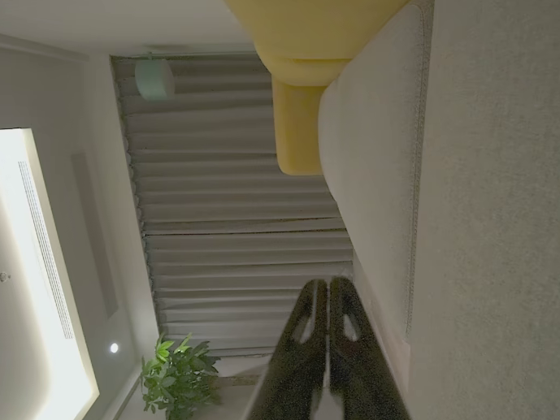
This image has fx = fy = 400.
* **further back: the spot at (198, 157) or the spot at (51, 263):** the spot at (198, 157)
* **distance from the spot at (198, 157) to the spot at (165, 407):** 7.5 ft
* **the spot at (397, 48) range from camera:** 2.0 ft
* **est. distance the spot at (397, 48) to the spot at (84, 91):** 11.9 ft
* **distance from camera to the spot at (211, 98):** 12.4 ft
